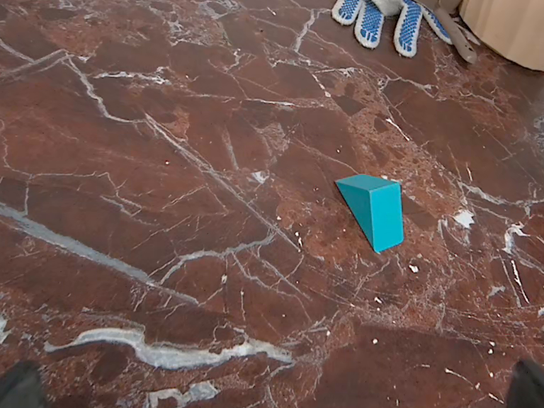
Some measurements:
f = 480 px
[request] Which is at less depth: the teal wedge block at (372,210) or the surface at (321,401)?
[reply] Out of the teal wedge block at (372,210) and the surface at (321,401), closest to the camera is the surface at (321,401).
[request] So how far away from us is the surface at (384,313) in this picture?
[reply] The estimated depth of the surface at (384,313) from the camera is 0.32 m.
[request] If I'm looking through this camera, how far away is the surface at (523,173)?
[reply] From where the picture was taken, the surface at (523,173) is about 0.45 m away.
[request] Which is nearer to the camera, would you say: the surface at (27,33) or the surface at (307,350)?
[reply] Looking at the surface at (27,33) and the surface at (307,350), what sits nearer the lens is the surface at (307,350).
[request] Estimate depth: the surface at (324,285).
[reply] The depth of the surface at (324,285) is 0.32 m.
